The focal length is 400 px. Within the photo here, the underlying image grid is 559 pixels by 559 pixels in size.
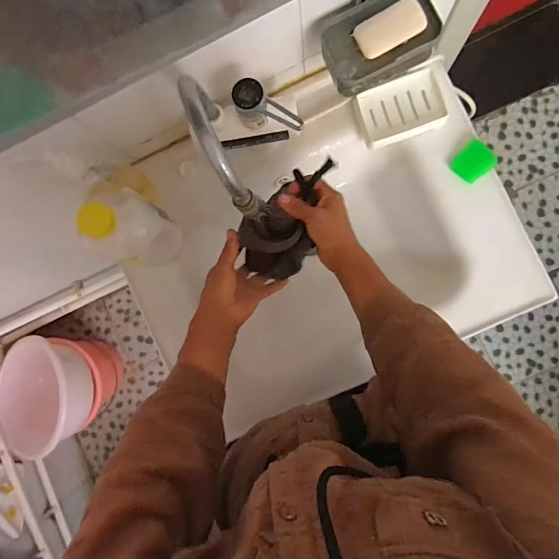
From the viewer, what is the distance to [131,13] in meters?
0.212

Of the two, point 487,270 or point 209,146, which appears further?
point 487,270

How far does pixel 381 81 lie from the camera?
51.9cm

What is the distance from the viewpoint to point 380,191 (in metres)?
0.691

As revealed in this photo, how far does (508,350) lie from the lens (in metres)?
1.339

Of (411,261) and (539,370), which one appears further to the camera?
(539,370)

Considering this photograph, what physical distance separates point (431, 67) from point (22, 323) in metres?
1.239

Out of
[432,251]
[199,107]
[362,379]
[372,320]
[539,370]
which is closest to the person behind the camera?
[199,107]

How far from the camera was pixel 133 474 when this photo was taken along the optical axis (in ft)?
1.241

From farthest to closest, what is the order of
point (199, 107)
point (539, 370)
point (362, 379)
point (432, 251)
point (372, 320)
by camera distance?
1. point (539, 370)
2. point (432, 251)
3. point (362, 379)
4. point (372, 320)
5. point (199, 107)

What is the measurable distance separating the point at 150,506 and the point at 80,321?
4.276ft

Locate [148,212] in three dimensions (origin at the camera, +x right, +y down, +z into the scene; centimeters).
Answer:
(-17.4, -8.9, 52.8)

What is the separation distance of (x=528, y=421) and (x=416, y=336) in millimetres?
122

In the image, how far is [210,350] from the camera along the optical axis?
481 mm

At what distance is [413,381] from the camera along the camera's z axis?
1.334ft

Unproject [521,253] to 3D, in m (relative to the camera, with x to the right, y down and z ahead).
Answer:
(0.362, -0.039, 0.583)

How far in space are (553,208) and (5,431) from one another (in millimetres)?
1892

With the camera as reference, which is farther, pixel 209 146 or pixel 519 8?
pixel 519 8

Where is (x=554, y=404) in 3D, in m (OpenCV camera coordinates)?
(0.922, 0.417, 1.320)

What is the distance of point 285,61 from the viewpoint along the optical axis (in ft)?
1.819

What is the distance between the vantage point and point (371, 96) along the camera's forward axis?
0.604 metres

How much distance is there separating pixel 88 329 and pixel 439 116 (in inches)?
55.04

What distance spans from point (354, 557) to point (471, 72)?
5.545ft
